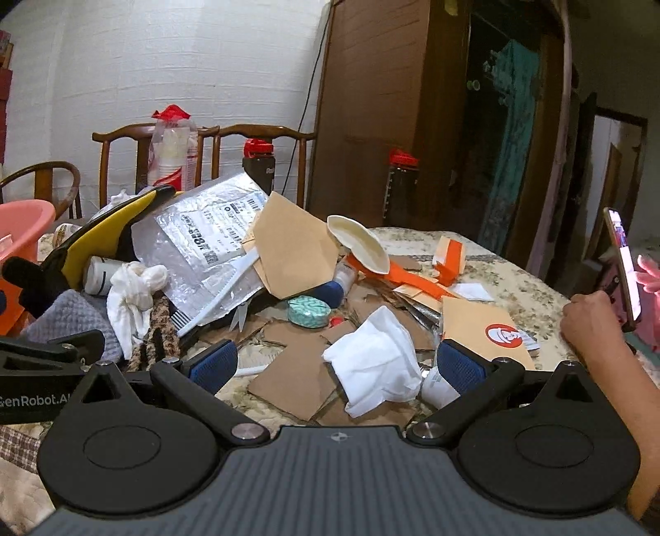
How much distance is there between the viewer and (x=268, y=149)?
22.20 inches

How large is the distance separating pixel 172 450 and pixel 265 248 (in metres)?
0.275

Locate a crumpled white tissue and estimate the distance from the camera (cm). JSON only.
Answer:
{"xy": [375, 363], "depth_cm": 21.6}

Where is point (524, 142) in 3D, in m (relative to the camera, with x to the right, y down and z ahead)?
(0.783, -0.528, 1.067)

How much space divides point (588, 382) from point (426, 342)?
0.755 ft

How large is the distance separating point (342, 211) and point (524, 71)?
3.379 ft

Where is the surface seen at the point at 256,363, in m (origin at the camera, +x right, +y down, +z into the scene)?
(-0.073, 0.084, 0.255)

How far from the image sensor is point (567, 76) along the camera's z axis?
1.039 metres

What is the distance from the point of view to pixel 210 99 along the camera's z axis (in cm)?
121.5

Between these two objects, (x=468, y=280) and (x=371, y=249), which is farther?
(x=468, y=280)

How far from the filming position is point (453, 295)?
0.339m

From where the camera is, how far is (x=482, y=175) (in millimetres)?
1050

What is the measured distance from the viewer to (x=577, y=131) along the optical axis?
1997 mm

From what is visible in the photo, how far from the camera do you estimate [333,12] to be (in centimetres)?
124.0

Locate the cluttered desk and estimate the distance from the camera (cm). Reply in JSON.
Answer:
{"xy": [516, 289], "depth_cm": 45.3}

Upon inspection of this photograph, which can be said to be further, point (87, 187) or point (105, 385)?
point (87, 187)

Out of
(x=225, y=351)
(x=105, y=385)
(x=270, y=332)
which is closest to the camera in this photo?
(x=105, y=385)

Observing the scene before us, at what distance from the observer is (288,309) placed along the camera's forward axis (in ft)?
1.030

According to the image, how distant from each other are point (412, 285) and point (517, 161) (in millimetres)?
1098
